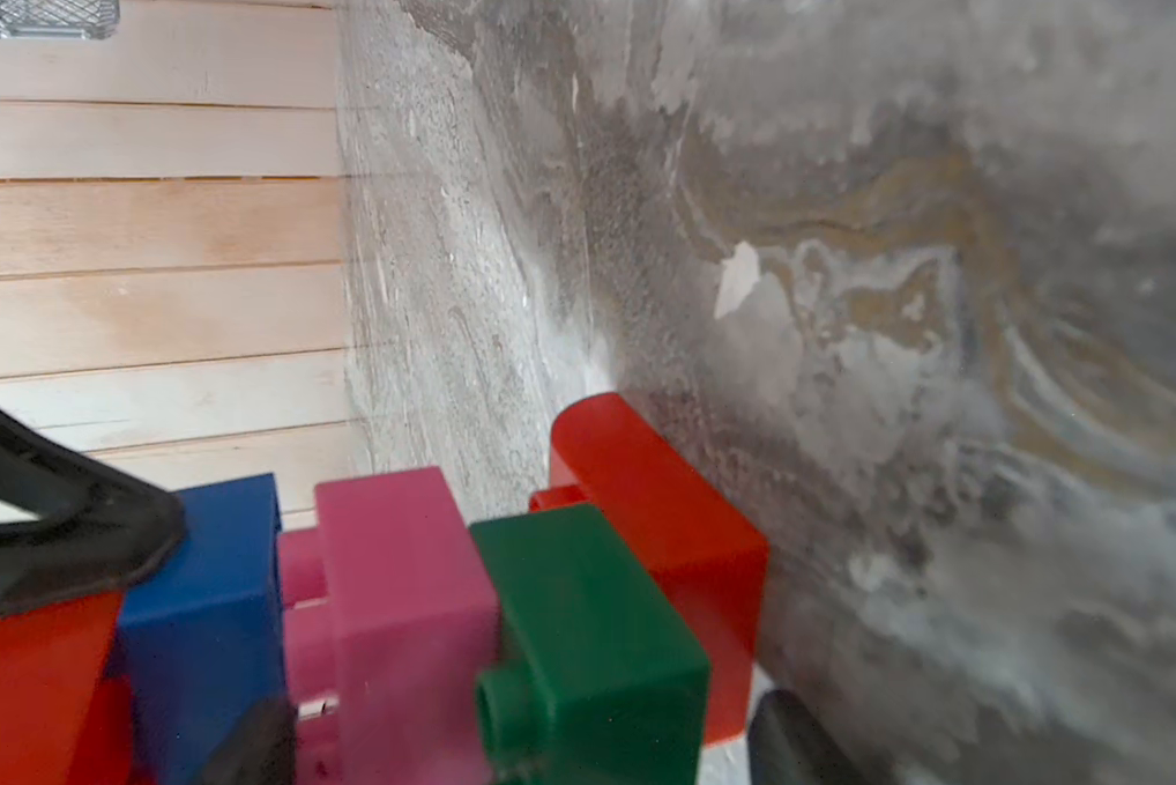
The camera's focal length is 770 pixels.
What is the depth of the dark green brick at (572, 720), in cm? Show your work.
True span ≈ 2.3 cm
Endpoints: (477, 721), (704, 720)
Span in the image = √((704 − 477)² + (721 − 720)²) = 227 px
Depth = focal length × true span ÷ span in the image = 770 × 2.3 ÷ 227 = 7.8 cm
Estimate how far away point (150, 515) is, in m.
0.108
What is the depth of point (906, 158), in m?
0.077
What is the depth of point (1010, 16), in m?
0.066
